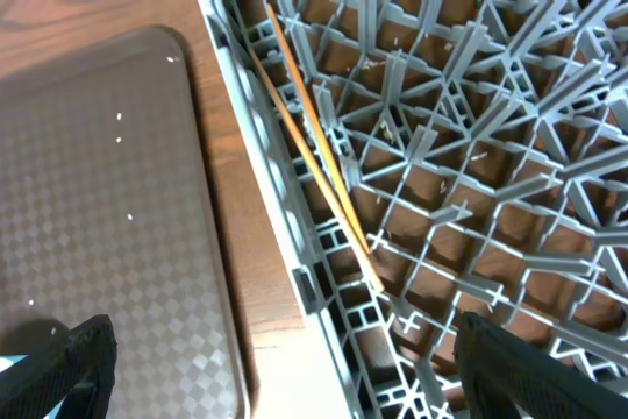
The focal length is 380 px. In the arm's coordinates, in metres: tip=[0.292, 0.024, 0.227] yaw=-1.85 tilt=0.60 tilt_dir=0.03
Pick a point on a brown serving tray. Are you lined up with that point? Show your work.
Brown serving tray: pixel (80, 233)
Spot straight below the gripper: (344, 286)
Error right in the picture ≈ -0.263 m
Error up in the picture ≈ 0.046 m
Picture right, in the arm's axes = (cos(yaw), sin(yaw)) = (cos(-1.85), sin(-1.85)) = (-0.276, -0.961)
Picture up, in the arm's axes = (-sin(yaw), cos(yaw)) = (0.961, -0.276)
Move = error right × picture right + error up × picture up = -0.263 × (-0.276, -0.961) + 0.046 × (0.961, -0.276) = (0.117, 0.240) m
Target = tip + move = (0.292, 0.024) + (0.117, 0.240) = (0.409, 0.264) m
Length of the move = √(0.117² + 0.240²) = 0.267 m
Lined up (within 0.02 m)? 0.267 ≥ 0.02, so no
